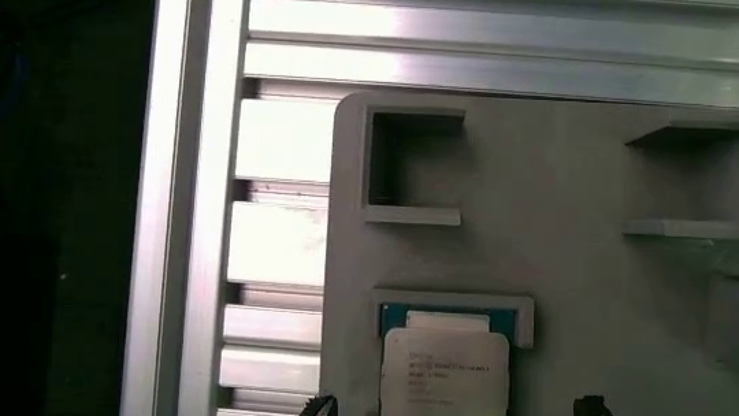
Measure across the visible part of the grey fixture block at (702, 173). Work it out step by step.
Actual size ~ 3.6 cm
Edge pixels: (699, 236), (705, 119)
Size in pixels = sqrt((705 - 699)**2 + (236 - 119)**2) = 117 px
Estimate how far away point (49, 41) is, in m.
1.064
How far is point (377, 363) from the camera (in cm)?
19.7
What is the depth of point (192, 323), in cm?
20.8
